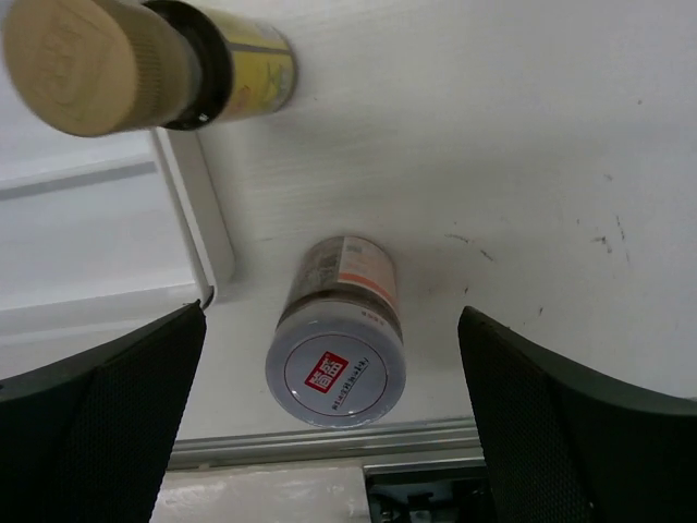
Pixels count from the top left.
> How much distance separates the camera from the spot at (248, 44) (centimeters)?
I'd estimate 14.5 cm.
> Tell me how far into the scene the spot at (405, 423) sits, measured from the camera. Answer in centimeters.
Approximately 31.8 cm.
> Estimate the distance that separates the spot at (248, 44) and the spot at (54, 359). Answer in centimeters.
The distance is about 27.8 cm.
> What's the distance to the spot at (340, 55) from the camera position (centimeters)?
21.5 cm or so.
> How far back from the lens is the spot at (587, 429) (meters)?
Approximately 0.070 m.
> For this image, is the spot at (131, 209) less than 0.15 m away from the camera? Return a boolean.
False
